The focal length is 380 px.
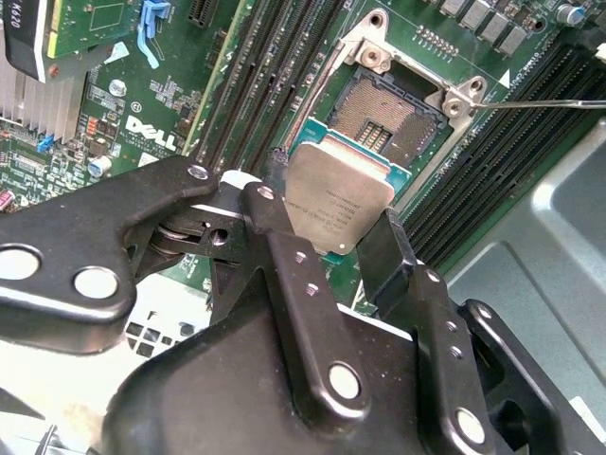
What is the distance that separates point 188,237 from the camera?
0.353 feet

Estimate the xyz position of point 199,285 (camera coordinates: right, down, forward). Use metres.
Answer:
(-0.068, 0.041, 0.251)

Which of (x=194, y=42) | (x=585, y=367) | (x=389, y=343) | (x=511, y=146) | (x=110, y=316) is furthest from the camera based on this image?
(x=511, y=146)

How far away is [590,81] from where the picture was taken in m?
0.169

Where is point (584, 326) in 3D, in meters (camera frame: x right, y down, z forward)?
(0.114, 0.041, 0.149)

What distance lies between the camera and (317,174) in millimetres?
141

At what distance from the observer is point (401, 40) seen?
16.4 cm

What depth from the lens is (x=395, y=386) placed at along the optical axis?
0.077 meters

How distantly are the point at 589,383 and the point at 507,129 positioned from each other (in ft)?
0.376

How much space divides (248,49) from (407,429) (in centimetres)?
15.6

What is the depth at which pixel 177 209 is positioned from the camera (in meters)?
0.097

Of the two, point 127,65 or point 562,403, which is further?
point 127,65

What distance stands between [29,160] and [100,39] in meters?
0.114

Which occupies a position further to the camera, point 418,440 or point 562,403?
point 562,403

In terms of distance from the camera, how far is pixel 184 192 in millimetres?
96

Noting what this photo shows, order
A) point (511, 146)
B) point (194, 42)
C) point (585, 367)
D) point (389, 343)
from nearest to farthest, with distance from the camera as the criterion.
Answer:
1. point (389, 343)
2. point (585, 367)
3. point (194, 42)
4. point (511, 146)

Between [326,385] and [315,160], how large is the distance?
0.304 ft

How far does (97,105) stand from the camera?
185 millimetres

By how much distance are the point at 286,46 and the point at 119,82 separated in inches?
3.21

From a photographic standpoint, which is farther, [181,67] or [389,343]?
[181,67]

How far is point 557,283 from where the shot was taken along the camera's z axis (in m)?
0.168

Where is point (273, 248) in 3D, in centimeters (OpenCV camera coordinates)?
(-0.7, 0.6, 8.7)

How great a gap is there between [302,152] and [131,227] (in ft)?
0.247
